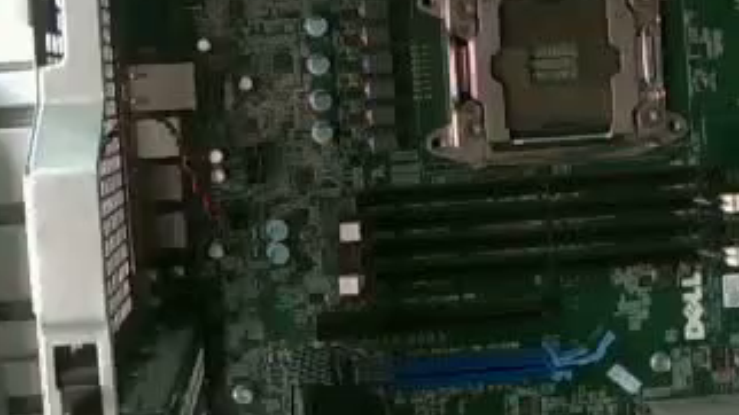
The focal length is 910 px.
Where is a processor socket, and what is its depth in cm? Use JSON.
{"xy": [556, 67], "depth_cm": 35.5}
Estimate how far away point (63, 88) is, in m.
0.219
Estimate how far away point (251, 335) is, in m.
0.357
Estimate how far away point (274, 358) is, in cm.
35.7
